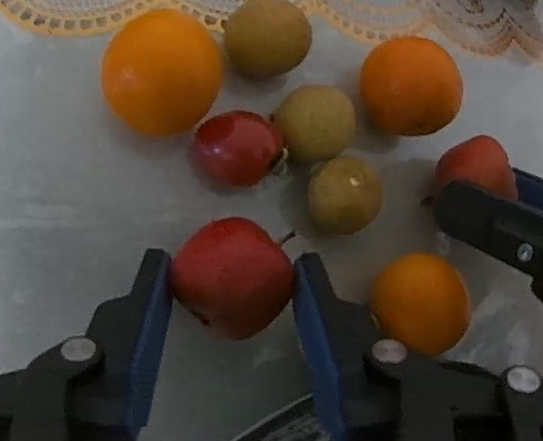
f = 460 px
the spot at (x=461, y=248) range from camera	170 millimeters
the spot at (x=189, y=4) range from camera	142 millimeters
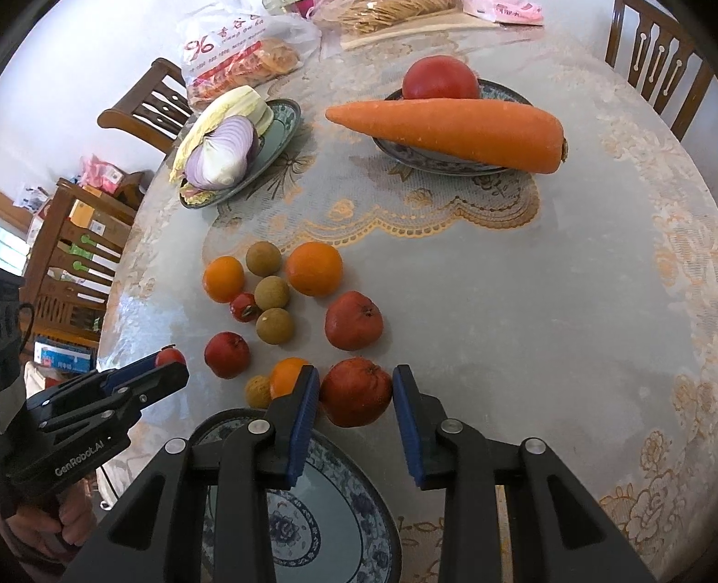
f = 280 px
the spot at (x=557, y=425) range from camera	115 millimeters
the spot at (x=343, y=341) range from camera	150 millimeters
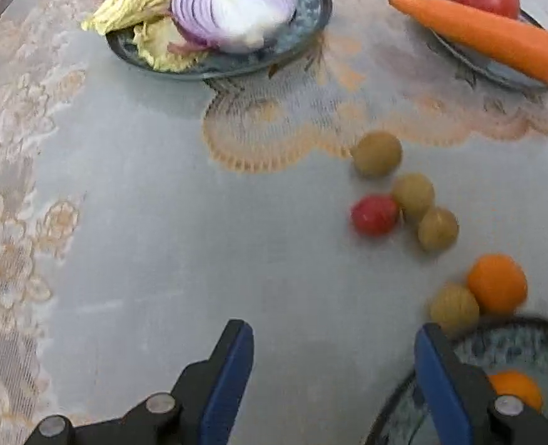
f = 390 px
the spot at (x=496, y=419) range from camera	62 millimeters
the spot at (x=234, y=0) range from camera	217 millimeters
